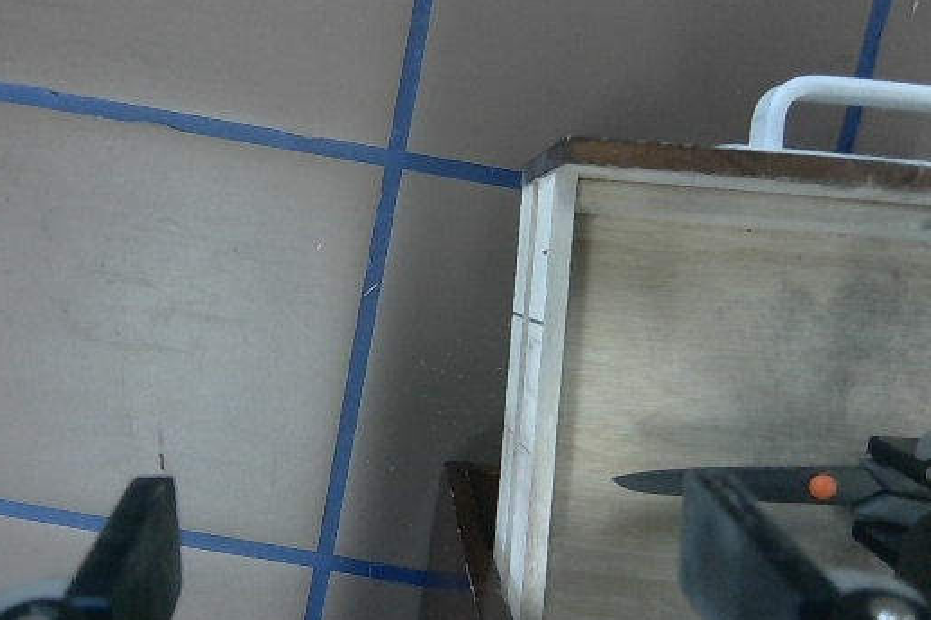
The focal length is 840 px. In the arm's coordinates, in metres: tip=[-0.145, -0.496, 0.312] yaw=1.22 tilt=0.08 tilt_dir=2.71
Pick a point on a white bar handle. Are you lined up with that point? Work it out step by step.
White bar handle: at (825, 91)
Where the gripper would land: (399, 275)
Offset right in the image ≈ 0.178 m
Offset up in the image ≈ 0.090 m
Image right, in the arm's axes = (cos(yaw), sin(yaw)) = (cos(1.22), sin(1.22)) = (0.344, 0.939)
Image up, in the arm's axes = (-sin(yaw), cos(yaw)) = (-0.939, 0.344)
Move = offset right · image right + offset up · image up = 0.178 · (0.344, 0.939) + 0.090 · (-0.939, 0.344) = (-0.023, 0.198) m
Goal = tip + move = (-0.145, -0.496) + (-0.023, 0.198) = (-0.168, -0.298) m
Distance to move = √((-0.023)² + 0.198²) = 0.199 m
Lined up (within 0.02 m)? 0.199 ≥ 0.02, so no
